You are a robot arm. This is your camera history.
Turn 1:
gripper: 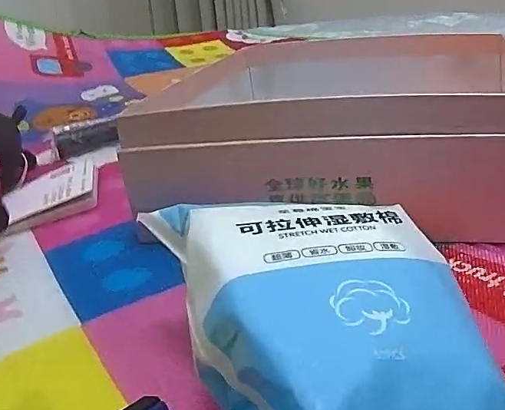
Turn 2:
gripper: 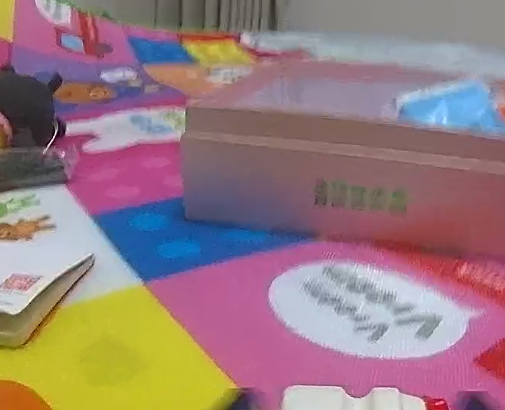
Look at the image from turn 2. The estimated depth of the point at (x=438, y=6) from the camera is 205.2 cm.
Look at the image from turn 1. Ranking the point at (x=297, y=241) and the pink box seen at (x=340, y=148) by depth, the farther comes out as the pink box seen at (x=340, y=148).
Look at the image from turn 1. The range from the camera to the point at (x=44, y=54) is 76.5 cm.
